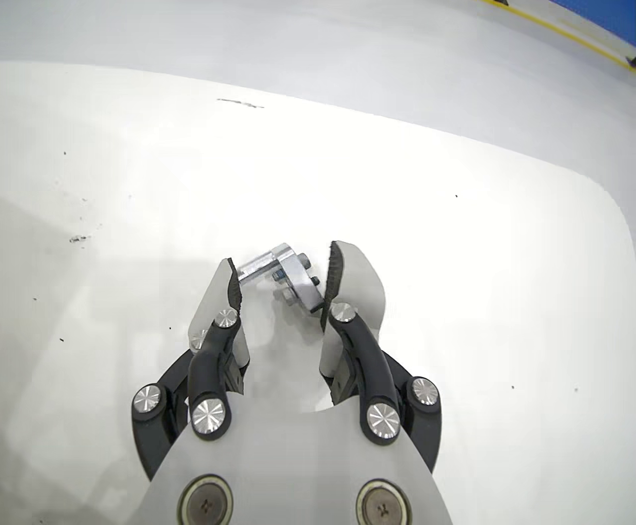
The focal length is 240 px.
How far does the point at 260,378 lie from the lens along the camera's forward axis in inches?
5.28

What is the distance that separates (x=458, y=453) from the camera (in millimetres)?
128

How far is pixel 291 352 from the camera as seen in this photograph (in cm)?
13.9

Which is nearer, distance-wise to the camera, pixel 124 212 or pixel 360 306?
pixel 360 306

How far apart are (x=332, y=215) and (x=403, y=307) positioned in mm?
76

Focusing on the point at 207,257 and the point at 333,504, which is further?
the point at 207,257

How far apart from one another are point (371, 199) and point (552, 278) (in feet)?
0.487

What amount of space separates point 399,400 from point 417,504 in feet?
0.084

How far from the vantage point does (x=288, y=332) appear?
142mm

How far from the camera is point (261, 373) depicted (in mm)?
135

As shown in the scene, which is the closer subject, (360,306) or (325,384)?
(360,306)

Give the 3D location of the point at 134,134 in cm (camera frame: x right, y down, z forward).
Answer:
(-12.2, -8.8, 17.0)

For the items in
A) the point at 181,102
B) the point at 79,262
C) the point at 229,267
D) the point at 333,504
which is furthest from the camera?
the point at 181,102

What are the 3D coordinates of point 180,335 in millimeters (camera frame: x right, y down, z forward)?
(-70, 45, 137)

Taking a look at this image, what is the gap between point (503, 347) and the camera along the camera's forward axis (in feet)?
0.481

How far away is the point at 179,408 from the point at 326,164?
0.162 meters

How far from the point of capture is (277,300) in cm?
14.6

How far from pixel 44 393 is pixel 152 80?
22.6 cm

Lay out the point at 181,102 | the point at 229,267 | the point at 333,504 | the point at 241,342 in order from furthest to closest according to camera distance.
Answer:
the point at 181,102
the point at 229,267
the point at 241,342
the point at 333,504

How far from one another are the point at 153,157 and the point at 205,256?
0.272 feet

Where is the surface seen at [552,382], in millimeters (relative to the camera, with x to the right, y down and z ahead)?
(165, 82, 142)

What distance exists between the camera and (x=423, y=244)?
0.163 m

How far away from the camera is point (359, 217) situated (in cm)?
16.5
